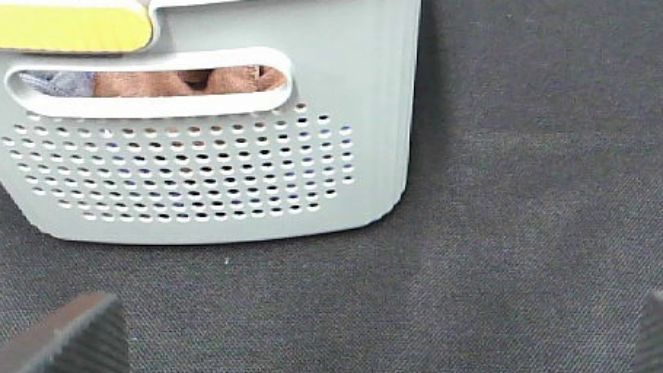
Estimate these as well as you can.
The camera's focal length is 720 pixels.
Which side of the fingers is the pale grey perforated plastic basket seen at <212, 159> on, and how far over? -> 0.08 metres to the left
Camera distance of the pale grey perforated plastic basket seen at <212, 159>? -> 0.35 metres
